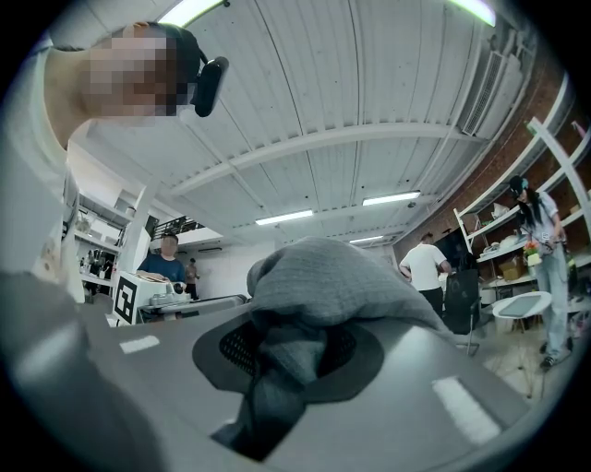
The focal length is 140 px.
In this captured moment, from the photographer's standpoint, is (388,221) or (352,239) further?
(352,239)

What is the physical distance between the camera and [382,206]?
3.22m

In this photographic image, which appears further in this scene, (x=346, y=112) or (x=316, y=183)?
(x=316, y=183)

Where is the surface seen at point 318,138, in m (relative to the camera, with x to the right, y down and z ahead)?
(0.308, -1.177, 1.541)

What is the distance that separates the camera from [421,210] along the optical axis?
3.51 meters

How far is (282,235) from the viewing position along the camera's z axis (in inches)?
193.40

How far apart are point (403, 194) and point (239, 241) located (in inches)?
190.79

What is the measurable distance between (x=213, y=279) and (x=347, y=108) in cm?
631.8

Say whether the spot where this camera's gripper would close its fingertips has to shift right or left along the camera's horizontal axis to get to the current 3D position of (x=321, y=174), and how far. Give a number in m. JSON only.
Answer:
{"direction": "right", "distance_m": 0.509}

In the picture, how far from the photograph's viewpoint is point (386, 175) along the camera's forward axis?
2.33 metres

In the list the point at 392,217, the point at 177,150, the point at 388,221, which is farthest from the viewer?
the point at 388,221

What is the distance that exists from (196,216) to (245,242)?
2.25m

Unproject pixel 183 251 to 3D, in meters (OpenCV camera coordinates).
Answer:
(-5.319, 0.897, 5.707)

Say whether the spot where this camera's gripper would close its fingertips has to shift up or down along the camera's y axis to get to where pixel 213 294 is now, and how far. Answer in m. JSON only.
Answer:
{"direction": "down", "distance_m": 2.380}

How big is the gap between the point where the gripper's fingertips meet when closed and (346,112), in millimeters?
2043

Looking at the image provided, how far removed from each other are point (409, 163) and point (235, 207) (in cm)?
379.6

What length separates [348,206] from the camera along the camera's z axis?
334.5 cm

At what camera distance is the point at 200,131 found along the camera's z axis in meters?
1.35

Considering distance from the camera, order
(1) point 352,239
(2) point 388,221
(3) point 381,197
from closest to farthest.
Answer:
(3) point 381,197
(2) point 388,221
(1) point 352,239

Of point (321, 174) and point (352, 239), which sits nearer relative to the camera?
point (321, 174)

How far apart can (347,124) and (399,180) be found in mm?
1811

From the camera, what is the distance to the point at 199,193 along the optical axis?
8.324 feet

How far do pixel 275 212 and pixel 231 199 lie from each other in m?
1.12

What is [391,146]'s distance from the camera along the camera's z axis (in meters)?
1.71

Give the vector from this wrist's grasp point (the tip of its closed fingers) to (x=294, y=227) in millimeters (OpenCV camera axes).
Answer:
(26, -226, 4257)

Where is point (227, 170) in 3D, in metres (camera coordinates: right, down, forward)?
(-0.977, -0.932, 1.863)

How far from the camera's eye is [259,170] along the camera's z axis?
2178 millimetres
